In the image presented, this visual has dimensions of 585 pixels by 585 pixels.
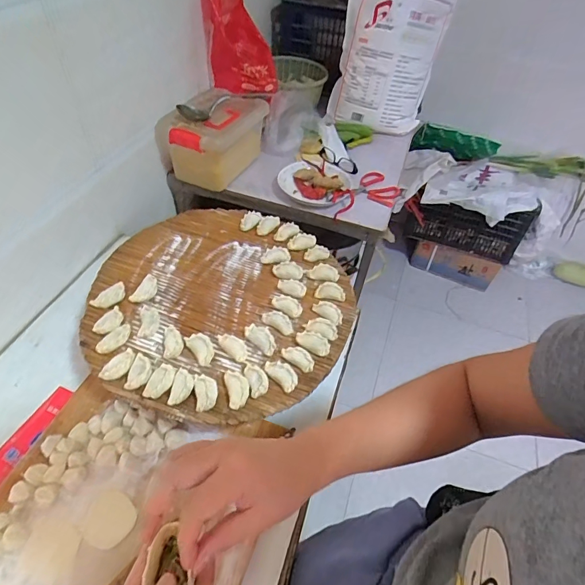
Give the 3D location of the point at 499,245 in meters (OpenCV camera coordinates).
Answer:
(0.907, -0.207, 1.726)

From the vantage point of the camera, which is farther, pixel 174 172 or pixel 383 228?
pixel 174 172

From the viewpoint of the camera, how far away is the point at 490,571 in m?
0.24

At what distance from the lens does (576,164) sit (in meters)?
1.62

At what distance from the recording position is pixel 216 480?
0.27 metres

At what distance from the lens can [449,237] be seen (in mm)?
1835

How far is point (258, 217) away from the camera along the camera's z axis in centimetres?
84.4

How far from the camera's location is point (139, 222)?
1.04m

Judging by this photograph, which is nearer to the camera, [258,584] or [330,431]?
[330,431]

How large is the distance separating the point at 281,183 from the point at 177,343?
2.019 ft

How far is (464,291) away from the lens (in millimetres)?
1957

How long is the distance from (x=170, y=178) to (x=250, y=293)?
57.7 centimetres

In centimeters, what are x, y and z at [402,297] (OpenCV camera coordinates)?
(53.6, 2.4, 192.4)

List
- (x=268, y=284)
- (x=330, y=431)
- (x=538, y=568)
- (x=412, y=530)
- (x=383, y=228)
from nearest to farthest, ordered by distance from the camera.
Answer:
(x=538, y=568)
(x=330, y=431)
(x=412, y=530)
(x=268, y=284)
(x=383, y=228)

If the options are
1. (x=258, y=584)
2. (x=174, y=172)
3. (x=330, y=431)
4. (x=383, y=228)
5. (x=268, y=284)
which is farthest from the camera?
(x=174, y=172)

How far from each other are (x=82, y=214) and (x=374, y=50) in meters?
0.98

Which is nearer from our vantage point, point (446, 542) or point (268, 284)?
point (446, 542)

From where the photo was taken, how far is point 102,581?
19.83 inches

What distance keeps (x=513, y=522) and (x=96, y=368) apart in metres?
0.56

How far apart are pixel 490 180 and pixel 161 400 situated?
1.68 m

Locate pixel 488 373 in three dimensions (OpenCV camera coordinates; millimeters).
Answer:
(193, 80, 388)

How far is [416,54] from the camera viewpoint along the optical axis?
117.4cm

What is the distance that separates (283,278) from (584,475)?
565 millimetres
